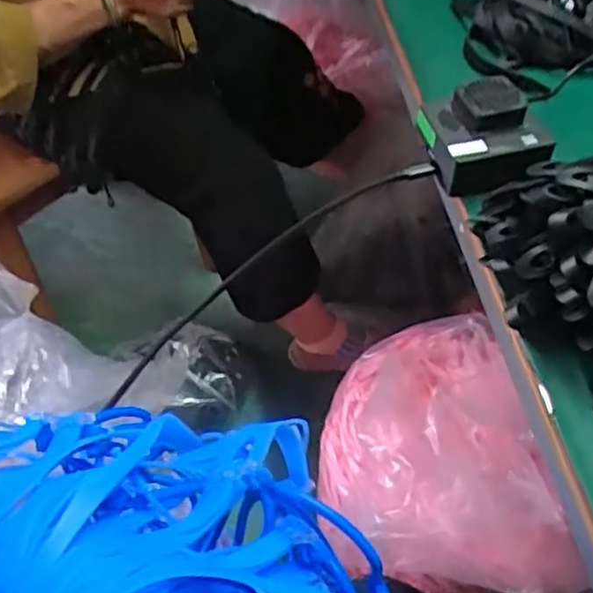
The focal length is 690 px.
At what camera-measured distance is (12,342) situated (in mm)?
939

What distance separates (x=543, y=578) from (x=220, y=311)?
32.58 inches

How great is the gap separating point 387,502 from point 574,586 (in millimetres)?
222

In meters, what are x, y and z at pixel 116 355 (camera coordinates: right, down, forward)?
(-0.322, 0.105, 1.241)

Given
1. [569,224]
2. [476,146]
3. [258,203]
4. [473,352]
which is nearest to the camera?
[569,224]

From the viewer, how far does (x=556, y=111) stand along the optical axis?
0.538 metres

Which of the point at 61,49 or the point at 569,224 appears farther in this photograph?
the point at 61,49

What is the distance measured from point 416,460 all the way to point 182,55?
686 millimetres

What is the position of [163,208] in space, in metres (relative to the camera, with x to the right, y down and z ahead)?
(-0.312, -0.206, 1.654)

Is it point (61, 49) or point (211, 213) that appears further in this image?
point (211, 213)

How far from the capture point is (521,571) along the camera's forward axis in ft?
2.531

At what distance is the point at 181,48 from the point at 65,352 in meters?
0.472

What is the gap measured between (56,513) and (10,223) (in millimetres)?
816

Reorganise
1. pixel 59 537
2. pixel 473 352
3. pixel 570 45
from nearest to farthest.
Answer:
pixel 59 537 → pixel 570 45 → pixel 473 352

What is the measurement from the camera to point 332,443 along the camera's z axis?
97.5cm

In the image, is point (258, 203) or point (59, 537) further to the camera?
point (258, 203)

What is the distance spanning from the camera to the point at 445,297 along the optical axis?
4.069ft

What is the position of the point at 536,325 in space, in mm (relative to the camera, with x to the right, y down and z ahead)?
(139, 17, 398)

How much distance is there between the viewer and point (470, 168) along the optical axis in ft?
1.565

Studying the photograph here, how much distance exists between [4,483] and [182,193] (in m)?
0.786

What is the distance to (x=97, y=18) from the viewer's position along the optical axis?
92.2 cm

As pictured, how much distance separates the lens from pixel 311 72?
121.6 cm

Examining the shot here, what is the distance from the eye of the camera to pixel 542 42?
1.978 ft
